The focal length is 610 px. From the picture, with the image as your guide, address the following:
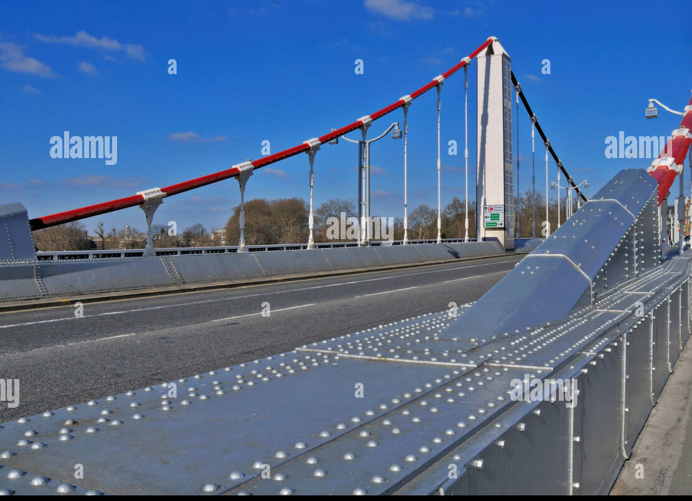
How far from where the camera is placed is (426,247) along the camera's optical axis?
95.8ft

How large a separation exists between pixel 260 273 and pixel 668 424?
601 inches

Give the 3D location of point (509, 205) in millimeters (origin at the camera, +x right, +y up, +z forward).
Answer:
(12101, 3311, 44966)

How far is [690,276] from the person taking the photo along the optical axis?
26.5 ft

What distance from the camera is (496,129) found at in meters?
45.2

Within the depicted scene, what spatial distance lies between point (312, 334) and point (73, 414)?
606 cm

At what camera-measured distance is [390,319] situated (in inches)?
375

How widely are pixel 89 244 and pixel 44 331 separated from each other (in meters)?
20.7

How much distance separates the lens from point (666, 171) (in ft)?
45.4

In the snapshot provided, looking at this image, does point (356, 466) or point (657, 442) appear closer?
point (356, 466)

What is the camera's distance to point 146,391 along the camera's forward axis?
245cm

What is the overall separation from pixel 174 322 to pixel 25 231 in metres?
5.40

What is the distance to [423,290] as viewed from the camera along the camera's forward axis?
48.3 feet

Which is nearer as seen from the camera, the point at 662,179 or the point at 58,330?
the point at 58,330

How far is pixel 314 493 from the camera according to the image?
1.51 m

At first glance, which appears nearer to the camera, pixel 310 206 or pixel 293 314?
pixel 293 314

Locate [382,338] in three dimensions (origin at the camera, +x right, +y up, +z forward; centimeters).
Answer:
(22, -52, 363)

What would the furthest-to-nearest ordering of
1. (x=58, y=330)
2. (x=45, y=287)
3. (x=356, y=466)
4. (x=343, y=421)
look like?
(x=45, y=287) → (x=58, y=330) → (x=343, y=421) → (x=356, y=466)

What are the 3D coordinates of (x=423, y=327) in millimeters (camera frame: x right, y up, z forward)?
(523, -514, 4088)

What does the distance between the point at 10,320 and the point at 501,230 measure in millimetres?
36642

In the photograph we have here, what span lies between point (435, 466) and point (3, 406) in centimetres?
443

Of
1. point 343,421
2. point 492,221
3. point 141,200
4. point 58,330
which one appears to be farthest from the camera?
point 492,221

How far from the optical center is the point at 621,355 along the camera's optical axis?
3677 mm
